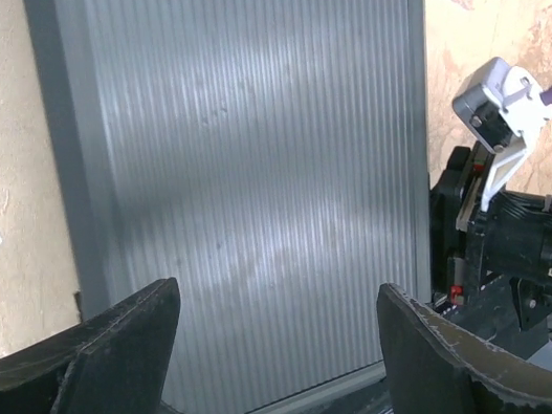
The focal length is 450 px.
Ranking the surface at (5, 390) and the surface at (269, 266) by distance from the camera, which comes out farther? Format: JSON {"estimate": "surface at (269, 266)"}
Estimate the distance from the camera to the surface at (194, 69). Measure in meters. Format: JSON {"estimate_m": 0.207}
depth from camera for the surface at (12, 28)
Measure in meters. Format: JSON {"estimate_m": 0.257}
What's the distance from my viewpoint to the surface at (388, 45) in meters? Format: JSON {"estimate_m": 0.253}
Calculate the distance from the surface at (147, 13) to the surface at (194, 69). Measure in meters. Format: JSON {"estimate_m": 0.029}
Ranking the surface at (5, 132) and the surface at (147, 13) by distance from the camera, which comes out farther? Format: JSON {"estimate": "surface at (5, 132)"}
